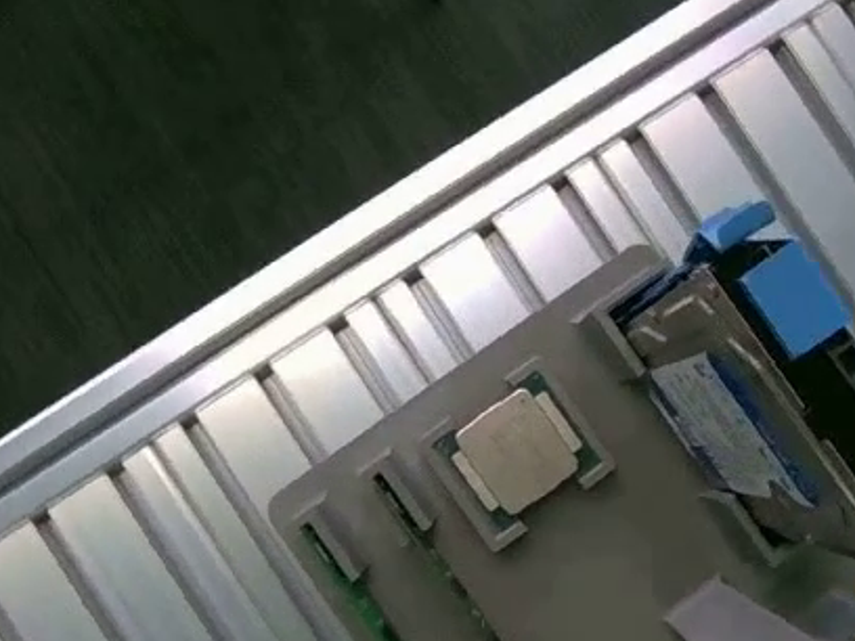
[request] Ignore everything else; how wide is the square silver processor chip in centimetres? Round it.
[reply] 5 cm
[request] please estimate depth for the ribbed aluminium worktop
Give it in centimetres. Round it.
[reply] 37 cm
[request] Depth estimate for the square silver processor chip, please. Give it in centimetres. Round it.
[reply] 35 cm
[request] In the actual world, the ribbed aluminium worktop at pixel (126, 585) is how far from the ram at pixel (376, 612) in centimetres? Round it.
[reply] 11 cm
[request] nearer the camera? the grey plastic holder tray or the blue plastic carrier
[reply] The blue plastic carrier
